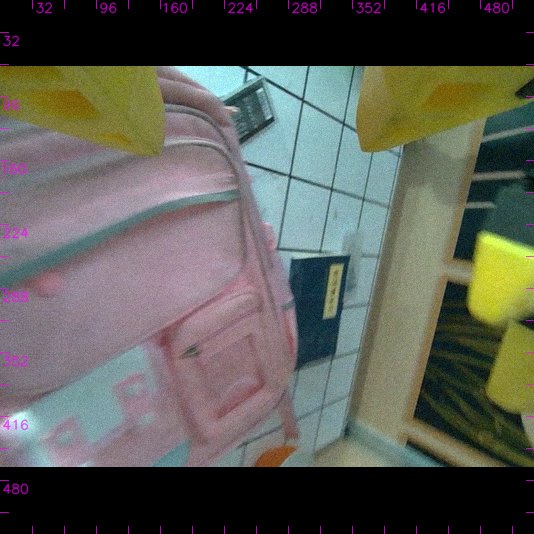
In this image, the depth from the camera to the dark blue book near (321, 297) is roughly 56.8 centimetres.
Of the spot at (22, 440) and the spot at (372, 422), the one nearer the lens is the spot at (22, 440).
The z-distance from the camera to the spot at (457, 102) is 7.1 centimetres.
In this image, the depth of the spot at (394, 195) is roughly 68.7 centimetres.
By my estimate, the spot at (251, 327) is 39.1 centimetres from the camera.
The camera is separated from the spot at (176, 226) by 28.9 centimetres.
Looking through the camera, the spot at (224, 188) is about 30.2 centimetres away.
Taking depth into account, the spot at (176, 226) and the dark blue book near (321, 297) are 33.4 centimetres apart.
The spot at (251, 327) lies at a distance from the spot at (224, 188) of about 16.3 centimetres.
